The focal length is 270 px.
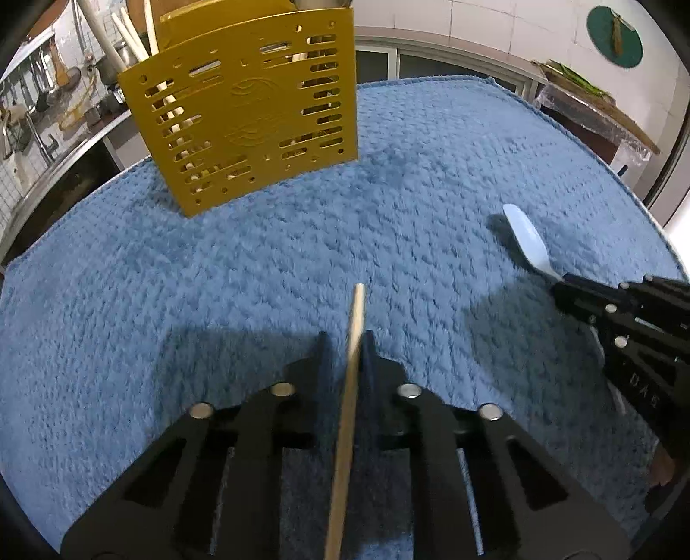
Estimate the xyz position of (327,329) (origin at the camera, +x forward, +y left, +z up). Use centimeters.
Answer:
(13.2, 0.9, -2.7)

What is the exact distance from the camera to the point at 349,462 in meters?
0.094

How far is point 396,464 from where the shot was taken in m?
0.095

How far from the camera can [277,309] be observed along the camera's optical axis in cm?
13.9

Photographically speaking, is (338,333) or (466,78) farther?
(466,78)

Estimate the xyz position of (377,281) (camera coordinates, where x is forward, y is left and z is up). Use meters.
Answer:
(0.147, -0.018, -0.004)

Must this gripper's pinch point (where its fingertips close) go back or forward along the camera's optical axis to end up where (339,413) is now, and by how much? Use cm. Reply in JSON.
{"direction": "back", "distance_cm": 2.3}

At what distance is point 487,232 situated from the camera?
0.163 m

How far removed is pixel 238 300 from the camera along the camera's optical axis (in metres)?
0.142

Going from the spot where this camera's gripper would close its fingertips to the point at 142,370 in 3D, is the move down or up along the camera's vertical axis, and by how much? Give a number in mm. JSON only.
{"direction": "down", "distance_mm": 23}

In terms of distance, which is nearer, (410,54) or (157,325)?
(157,325)

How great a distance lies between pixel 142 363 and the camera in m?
0.121

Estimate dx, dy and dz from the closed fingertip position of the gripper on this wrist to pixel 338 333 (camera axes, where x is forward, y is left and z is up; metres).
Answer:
(0.000, 0.003, 0.006)

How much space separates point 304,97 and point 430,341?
17.1 cm

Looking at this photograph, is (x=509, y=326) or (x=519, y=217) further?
(x=519, y=217)

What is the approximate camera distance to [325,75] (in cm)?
14.3

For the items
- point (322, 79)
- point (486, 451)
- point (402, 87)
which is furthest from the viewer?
point (402, 87)

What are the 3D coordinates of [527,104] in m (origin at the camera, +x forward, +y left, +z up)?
(0.317, -0.324, 0.302)

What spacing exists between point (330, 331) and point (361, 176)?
0.125 metres

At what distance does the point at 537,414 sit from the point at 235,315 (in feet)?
0.570

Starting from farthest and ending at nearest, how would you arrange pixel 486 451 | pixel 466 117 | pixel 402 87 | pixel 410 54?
pixel 410 54, pixel 402 87, pixel 466 117, pixel 486 451

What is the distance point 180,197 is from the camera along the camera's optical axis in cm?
16.7

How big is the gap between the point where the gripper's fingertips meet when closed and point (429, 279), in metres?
0.059

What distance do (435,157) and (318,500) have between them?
0.258m

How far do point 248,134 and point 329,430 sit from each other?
18.4cm

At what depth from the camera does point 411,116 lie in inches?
10.27

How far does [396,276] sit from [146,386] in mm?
161
